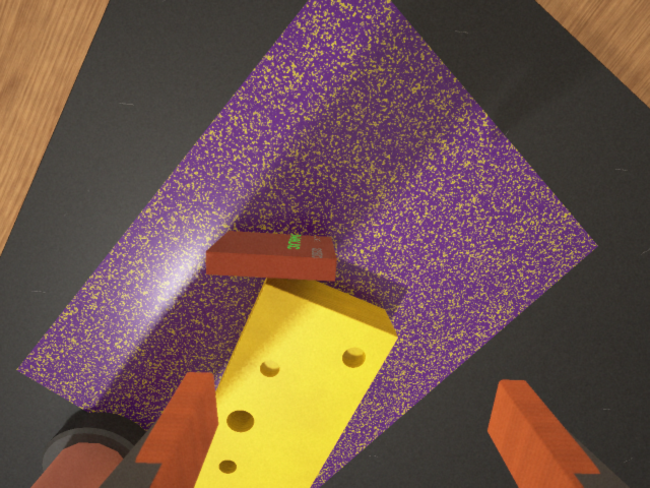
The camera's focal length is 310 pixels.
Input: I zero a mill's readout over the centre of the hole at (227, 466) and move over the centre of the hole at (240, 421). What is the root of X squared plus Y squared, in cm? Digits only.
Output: 5
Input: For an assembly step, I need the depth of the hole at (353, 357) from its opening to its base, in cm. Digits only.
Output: 1
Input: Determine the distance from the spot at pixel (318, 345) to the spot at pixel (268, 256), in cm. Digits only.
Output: 8
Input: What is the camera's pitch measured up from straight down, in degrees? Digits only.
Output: 16
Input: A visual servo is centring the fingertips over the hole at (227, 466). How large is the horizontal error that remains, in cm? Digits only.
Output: 19
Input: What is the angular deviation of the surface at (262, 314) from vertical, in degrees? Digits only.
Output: 90
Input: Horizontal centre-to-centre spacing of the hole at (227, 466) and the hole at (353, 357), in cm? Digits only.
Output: 14
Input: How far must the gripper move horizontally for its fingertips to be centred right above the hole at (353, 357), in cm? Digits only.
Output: 8
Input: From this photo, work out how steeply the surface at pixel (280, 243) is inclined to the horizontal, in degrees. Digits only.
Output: 90
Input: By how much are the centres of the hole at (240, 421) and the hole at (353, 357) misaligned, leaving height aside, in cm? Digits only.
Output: 10
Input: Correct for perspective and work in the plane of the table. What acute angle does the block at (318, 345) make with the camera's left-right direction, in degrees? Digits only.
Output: 65
